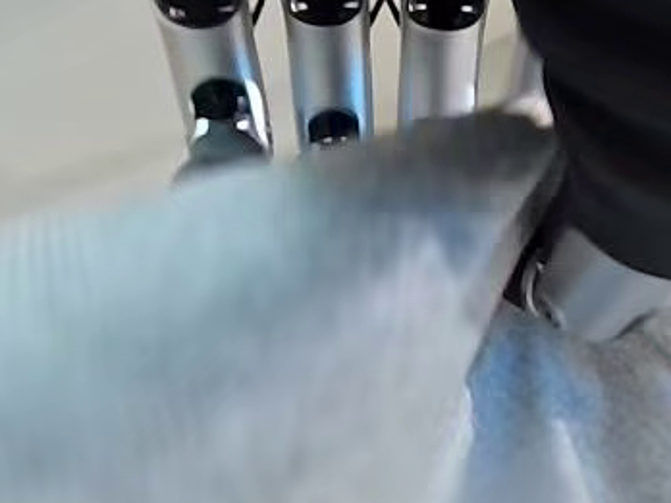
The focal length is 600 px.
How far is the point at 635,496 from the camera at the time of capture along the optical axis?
0.320 ft

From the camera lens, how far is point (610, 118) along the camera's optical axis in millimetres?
71

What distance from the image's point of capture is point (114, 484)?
0.109 metres

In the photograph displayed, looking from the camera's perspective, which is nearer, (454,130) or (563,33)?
(563,33)

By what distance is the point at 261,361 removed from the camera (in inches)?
4.38

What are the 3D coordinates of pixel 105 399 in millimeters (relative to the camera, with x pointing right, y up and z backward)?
(-41, -26, -113)

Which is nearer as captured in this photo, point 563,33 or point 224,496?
point 563,33

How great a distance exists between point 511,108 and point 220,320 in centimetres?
6.8

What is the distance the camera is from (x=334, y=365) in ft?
0.359

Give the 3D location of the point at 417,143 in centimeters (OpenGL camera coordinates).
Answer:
(1.6, 2.1, -11.5)

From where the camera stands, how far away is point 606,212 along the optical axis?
3.30 inches

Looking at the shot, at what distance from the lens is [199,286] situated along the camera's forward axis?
0.116m

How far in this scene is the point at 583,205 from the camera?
0.289 ft

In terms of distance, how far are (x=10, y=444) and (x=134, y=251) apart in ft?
0.128

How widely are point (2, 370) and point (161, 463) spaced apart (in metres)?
0.035

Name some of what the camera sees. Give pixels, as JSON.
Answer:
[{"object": "shirt", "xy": [328, 353]}]

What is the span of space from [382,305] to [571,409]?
0.125 ft
